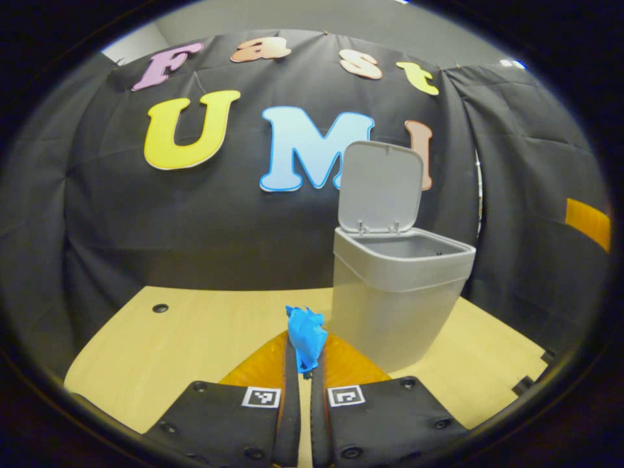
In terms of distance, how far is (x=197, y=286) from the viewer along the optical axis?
696 millimetres

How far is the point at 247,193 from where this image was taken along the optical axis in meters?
0.655

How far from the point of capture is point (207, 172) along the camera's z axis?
1.970 ft

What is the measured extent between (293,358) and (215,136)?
0.733m

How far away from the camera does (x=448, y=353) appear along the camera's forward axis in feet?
1.243

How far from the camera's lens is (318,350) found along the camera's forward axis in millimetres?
97

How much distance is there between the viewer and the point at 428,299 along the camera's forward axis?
290mm

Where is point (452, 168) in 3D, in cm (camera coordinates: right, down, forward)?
(70.7, -37.7, 82.5)

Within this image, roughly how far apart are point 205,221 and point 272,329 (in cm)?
45.3

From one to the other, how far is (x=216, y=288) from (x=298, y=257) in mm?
353

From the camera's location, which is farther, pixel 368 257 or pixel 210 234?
pixel 210 234

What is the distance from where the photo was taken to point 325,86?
2.047 feet

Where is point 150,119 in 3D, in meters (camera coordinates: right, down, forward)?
(-0.597, -0.501, 0.489)

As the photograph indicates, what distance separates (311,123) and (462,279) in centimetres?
69.0

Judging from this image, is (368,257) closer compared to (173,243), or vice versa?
(368,257)

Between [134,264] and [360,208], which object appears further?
[134,264]

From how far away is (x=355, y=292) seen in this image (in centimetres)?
35.1

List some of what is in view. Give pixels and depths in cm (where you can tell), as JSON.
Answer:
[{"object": "blue crumpled paper", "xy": [306, 335]}, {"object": "wooden desktop", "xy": [178, 338], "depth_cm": 40.6}, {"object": "grey garbage bin", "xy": [396, 299], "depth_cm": 27.5}]
